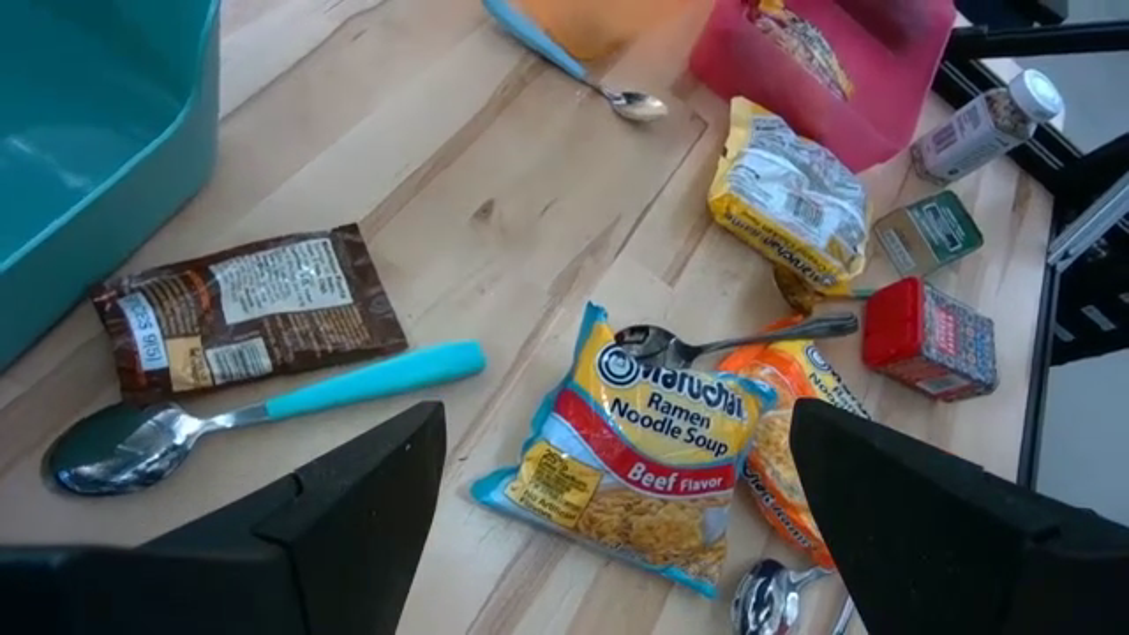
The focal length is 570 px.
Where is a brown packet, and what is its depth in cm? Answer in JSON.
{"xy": [265, 309], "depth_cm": 27.4}
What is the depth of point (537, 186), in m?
0.376
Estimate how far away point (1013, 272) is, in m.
0.548
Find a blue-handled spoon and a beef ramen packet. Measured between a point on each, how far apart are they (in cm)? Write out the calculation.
Blue-handled spoon: at (124, 448), depth: about 23.6 cm
Beef ramen packet: at (621, 478), depth: about 27.8 cm
Gap in the image plane: about 21.3 cm
Depth gap = 27.8 - 23.6 = 4.2 cm
Total distance = sqrt(gap in the image plane^2 + depth gap^2) = sqrt(21.3^2 + 4.2^2) = 21.7 cm
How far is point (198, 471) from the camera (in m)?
0.253
